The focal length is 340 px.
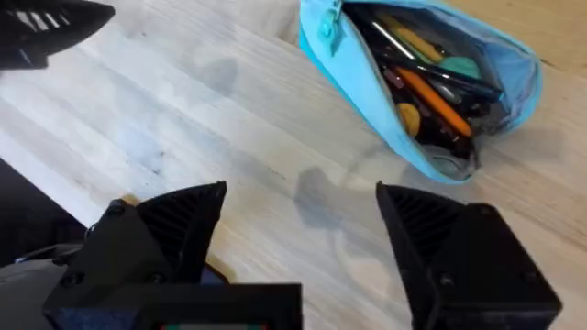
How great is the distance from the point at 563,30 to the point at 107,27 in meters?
0.534

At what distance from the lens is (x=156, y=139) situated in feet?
1.461

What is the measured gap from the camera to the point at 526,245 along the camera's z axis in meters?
0.323

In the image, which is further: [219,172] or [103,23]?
[219,172]

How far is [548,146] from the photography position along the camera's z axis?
0.314 m

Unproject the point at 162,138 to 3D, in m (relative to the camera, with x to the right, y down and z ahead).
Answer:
(-0.178, -0.028, 0.442)

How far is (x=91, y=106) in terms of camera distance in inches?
18.77

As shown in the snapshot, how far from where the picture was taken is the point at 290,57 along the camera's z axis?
0.386m

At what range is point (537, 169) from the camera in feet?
1.043

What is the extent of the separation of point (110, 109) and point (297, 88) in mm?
273

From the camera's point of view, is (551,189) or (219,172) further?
(219,172)

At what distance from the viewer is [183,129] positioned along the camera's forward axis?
43.2 centimetres

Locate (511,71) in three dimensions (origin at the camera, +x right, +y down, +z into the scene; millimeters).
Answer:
(164, -68, 257)

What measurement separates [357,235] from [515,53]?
0.225 metres

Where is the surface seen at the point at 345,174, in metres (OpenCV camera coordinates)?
(0.053, 0.016, 0.373)

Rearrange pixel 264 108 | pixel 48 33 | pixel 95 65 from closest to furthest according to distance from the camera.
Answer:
pixel 48 33
pixel 264 108
pixel 95 65

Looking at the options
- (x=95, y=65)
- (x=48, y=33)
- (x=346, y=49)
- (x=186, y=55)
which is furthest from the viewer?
(x=95, y=65)

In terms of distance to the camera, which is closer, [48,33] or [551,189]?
[48,33]

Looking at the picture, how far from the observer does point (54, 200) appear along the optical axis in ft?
1.653

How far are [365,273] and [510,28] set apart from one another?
0.941 feet

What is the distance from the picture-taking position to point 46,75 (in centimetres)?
50.0

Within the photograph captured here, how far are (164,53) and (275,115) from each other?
0.578 ft
